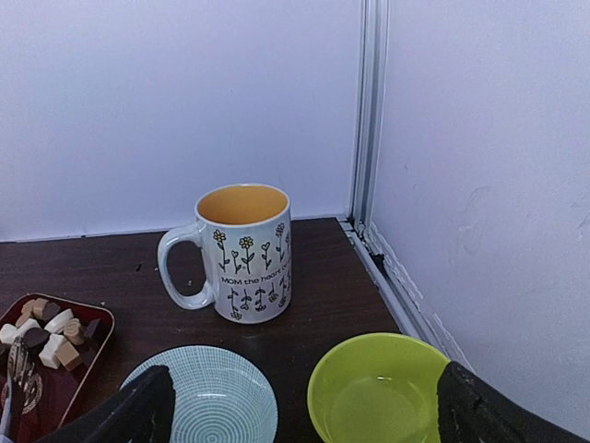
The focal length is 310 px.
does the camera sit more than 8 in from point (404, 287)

Yes.

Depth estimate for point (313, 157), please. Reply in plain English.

The depth is 19.2 in.

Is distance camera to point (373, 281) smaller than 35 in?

Yes.

